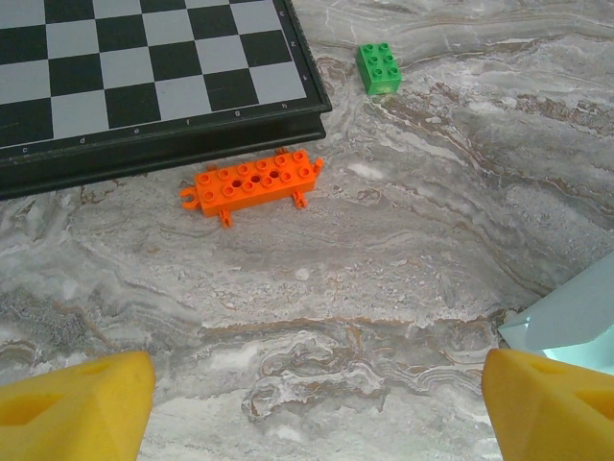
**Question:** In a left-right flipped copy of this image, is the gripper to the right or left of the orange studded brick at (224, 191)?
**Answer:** left

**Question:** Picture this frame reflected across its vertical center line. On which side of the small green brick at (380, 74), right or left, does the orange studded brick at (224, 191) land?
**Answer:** right

